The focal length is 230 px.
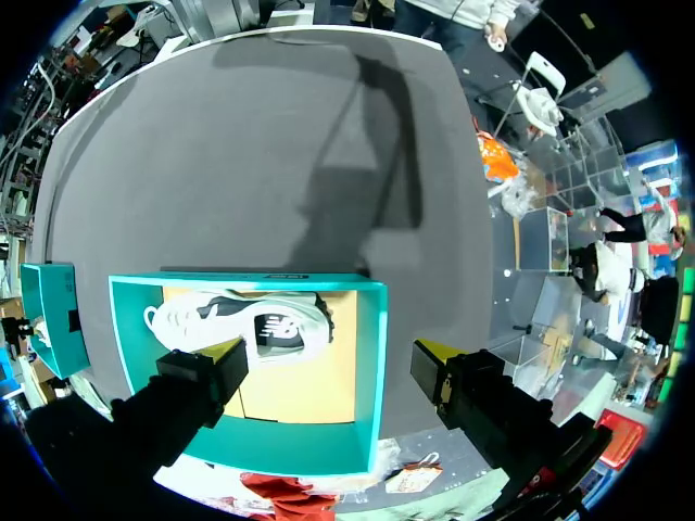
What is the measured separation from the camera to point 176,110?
33.3cm

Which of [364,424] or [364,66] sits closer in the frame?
[364,424]

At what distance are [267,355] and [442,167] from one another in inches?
17.04

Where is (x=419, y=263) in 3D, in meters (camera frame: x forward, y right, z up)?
(0.379, 0.137, -0.006)

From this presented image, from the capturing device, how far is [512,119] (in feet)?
4.213

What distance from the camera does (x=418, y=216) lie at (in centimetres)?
37.9

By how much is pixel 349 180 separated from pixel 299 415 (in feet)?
1.406

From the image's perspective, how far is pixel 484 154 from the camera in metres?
1.058

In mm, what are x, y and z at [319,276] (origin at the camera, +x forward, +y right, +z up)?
(299, -26, -22)

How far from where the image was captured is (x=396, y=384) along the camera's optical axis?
0.373 meters

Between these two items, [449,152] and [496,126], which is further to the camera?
[496,126]

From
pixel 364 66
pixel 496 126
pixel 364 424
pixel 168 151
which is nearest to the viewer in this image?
pixel 364 424

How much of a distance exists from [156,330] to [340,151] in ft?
1.403

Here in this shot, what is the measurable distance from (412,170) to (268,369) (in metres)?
0.430

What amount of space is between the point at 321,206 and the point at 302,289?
182mm

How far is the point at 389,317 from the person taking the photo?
373 mm

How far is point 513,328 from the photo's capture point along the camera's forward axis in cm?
127.1

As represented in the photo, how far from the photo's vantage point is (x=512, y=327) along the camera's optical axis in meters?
1.270

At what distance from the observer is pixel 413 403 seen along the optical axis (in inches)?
14.82

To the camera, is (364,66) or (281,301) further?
(364,66)

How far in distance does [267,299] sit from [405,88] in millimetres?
491

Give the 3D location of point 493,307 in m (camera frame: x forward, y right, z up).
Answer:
(1.244, 1.012, -0.317)

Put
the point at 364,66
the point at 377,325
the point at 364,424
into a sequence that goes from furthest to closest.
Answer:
the point at 364,66 → the point at 364,424 → the point at 377,325
